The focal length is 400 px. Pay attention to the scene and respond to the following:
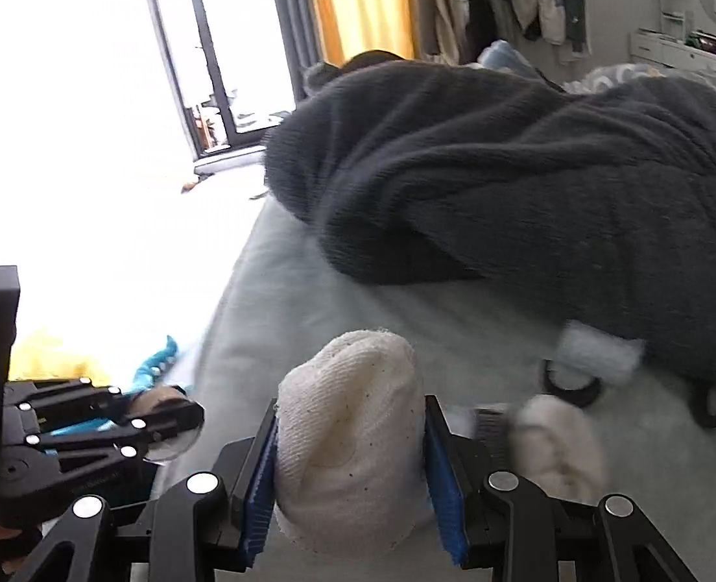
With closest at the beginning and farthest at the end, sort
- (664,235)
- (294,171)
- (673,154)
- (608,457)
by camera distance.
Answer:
(608,457)
(664,235)
(673,154)
(294,171)

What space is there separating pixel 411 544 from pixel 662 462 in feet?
0.591

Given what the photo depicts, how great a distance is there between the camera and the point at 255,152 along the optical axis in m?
2.131

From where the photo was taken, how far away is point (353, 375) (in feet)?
0.309

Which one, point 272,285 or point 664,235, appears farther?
point 272,285

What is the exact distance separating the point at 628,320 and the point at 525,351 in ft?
0.295

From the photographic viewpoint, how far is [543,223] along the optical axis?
27.7 centimetres

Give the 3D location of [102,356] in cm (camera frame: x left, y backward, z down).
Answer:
(71.1, -93.6, 17.8)

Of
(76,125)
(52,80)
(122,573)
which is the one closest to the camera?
(122,573)

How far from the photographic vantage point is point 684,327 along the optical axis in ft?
0.744

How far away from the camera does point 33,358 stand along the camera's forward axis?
2.671 feet

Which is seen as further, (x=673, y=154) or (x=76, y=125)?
(x=76, y=125)

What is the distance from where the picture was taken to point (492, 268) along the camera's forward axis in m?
0.302

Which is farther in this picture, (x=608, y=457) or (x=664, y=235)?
(x=664, y=235)

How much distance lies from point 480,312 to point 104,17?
6.679ft

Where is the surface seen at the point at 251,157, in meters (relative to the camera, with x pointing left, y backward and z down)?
(0.609, -2.145, -0.766)

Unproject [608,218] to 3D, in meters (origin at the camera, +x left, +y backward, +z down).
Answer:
(-0.195, -0.263, -0.058)

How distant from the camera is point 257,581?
0.176 meters

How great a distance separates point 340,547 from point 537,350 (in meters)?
0.262

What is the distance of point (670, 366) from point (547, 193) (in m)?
0.175

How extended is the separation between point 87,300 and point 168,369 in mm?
565

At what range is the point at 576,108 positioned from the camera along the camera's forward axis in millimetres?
334

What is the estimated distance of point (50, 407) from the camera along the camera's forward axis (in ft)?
0.573
